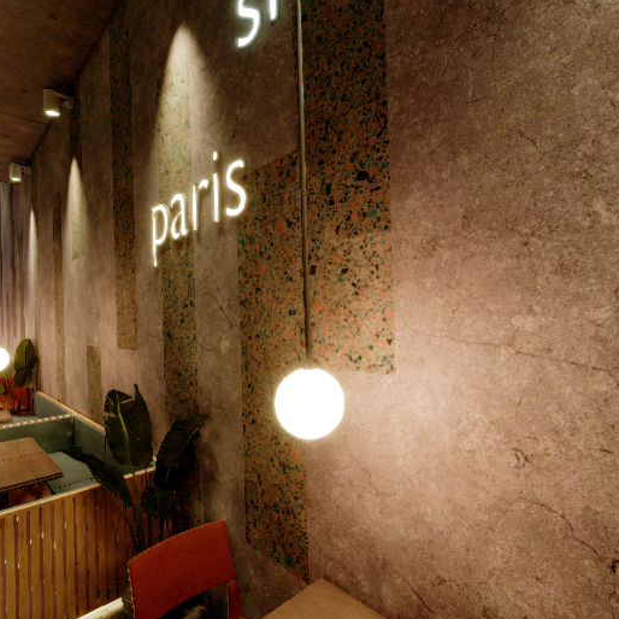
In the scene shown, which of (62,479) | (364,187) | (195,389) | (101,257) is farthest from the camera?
(101,257)

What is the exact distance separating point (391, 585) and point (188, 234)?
85.9 inches

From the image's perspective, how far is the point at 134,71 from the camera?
10.5ft

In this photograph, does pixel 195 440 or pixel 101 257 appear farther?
pixel 101 257

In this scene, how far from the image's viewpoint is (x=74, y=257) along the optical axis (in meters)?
4.61

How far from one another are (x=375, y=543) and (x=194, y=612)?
1.67m

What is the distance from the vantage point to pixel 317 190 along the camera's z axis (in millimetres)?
1694

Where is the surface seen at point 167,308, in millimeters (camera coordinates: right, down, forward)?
(-1017, -2, 2782)

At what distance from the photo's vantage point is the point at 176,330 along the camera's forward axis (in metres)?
2.69

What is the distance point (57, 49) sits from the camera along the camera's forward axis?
13.0ft

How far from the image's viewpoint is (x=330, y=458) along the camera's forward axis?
1641mm

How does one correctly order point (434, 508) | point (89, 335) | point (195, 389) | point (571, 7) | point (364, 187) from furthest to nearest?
point (89, 335)
point (195, 389)
point (364, 187)
point (434, 508)
point (571, 7)

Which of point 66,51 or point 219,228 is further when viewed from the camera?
point 66,51

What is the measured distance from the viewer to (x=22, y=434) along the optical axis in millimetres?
4043

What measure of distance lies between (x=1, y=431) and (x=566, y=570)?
4.84 meters

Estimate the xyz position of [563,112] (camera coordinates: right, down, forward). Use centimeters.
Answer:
(68, -52, 103)

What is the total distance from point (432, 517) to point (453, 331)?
2.10 feet

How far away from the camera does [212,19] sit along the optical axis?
231cm

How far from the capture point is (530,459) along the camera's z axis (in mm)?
1083

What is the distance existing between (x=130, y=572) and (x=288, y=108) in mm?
2119

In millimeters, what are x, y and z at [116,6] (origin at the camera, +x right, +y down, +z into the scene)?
(-1692, -2649, 3444)

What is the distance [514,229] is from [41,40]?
4.82m

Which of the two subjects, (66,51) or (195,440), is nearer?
(195,440)
